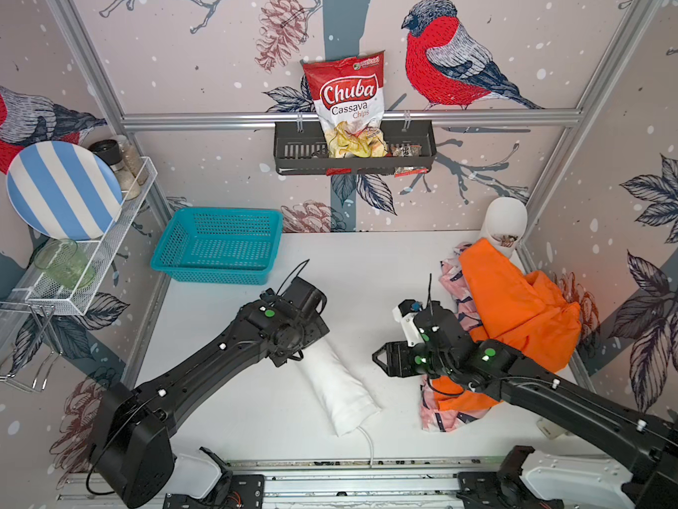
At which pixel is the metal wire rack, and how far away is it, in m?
(17, 342), 0.671 m
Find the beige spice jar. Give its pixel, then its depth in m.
(132, 175), 0.869 m
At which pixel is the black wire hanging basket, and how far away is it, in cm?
(301, 147), 95.9 cm
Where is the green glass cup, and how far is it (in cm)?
(62, 260), 71.8 cm
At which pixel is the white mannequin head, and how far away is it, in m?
(505, 220), 1.123 m
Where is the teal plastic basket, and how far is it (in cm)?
(233, 246), 121.4 cm
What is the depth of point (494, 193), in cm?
118.8
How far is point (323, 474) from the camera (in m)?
0.783
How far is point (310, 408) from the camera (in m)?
0.866
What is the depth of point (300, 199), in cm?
119.3
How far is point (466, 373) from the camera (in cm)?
57.1
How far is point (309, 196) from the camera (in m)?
1.191
